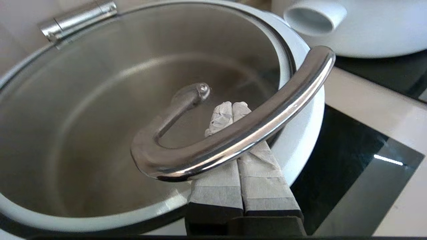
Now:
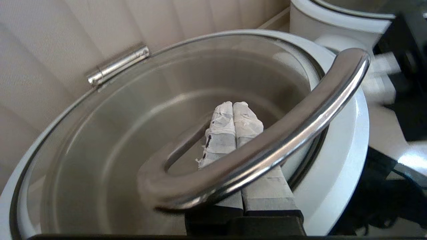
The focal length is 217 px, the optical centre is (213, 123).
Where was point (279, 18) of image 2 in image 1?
out of view
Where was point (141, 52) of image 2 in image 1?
[108, 8]
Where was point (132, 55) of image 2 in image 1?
[97, 9]
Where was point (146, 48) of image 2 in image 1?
[113, 4]
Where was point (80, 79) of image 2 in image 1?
[32, 29]
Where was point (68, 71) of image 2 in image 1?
[18, 19]
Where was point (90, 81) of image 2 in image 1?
[45, 34]
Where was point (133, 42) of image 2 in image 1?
out of view
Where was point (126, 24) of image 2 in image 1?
out of view
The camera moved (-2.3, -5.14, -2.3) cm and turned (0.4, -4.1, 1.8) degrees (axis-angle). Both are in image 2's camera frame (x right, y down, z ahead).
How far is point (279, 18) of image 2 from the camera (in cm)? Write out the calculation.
Match in image 1: out of view, so can't triangulate
Estimated depth: about 55.7 cm
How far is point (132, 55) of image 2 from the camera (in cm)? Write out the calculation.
Match in image 1: (97, 9)
Lens distortion: small
With the camera's turn undone = (97, 9) rotated by (-0.4, 4.1, -1.8) degrees = (113, 18)
Shift in y = 18 - 55 = -37 px
Pixels from centre = 18 - 123 = -105 px
Depth = (focal length * move down - pixels from centre * move ahead) / shift = (217 * (-5.14) - (-105) * (-2.3)) / (-37) = (-1115.38 - 241.5) / (-37) = -1356.88 / (-37) = 36.7 cm
